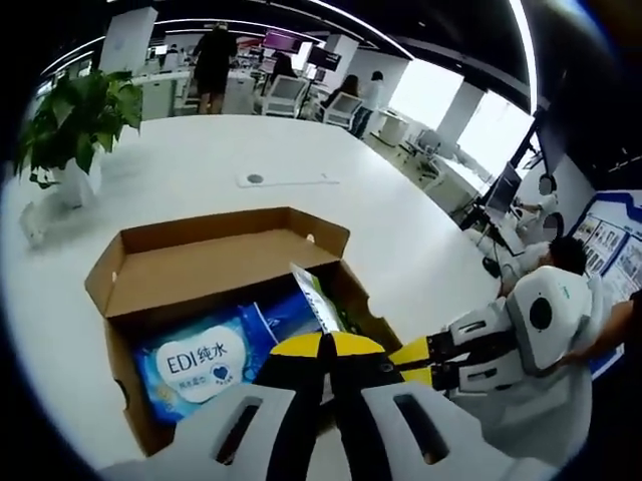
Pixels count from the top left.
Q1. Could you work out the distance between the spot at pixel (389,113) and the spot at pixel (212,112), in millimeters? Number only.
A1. 3948

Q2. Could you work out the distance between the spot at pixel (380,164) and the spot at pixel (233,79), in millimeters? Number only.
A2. 2609

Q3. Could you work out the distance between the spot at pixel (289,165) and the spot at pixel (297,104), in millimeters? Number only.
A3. 2338

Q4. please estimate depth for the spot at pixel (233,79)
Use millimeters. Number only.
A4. 2026

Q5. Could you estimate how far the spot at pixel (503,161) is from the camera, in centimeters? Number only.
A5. 314.5

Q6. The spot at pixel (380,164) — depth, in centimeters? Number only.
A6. 88.2

